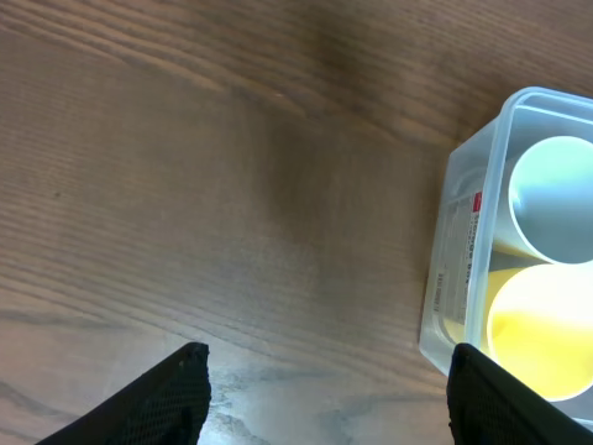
Estimate the left/right move needed to align the gripper with the yellow cup at (x=549, y=331). (in mm)
138 millimeters right.
